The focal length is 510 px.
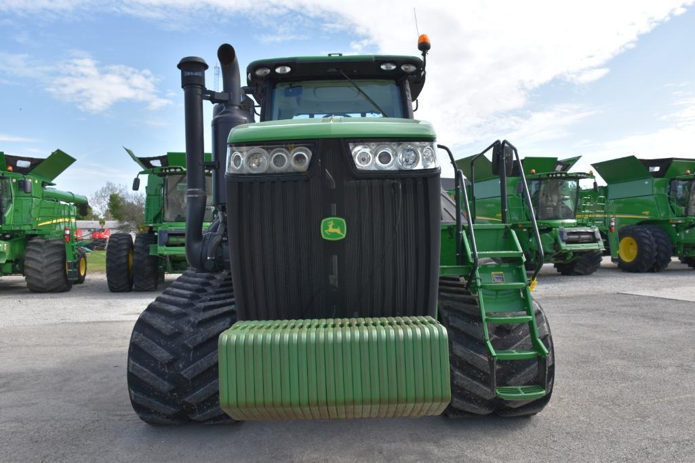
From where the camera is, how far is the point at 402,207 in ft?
8.89

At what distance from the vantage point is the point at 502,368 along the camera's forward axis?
124 inches

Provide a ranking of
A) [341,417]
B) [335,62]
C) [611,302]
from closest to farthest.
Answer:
[341,417], [335,62], [611,302]

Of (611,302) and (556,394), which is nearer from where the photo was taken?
(556,394)

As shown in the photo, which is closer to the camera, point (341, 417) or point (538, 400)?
point (341, 417)

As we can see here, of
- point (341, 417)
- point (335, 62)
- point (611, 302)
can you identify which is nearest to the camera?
point (341, 417)

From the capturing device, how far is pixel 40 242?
466 inches

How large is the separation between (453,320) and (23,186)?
39.9ft

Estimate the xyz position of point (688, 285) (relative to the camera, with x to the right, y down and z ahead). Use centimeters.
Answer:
(747, 119, 1121)

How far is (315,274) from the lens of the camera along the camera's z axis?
2.76 m

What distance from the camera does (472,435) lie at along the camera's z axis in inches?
124

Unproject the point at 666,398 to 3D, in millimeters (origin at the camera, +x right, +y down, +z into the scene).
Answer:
(2391, 1249, 3832)

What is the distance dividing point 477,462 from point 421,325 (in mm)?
978

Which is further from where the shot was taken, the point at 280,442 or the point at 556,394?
the point at 556,394

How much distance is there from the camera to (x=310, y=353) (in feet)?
7.48

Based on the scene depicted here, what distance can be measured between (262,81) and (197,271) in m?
1.51

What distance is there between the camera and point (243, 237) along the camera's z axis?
9.07ft

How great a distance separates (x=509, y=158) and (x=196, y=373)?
256cm

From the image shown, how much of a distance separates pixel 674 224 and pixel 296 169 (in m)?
15.9

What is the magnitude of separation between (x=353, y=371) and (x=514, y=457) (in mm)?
1250

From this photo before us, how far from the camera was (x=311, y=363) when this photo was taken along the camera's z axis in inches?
89.8

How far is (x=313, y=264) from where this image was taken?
2.76 metres

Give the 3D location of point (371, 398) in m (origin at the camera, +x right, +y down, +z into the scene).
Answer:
(0.11, 0.75, 2.29)
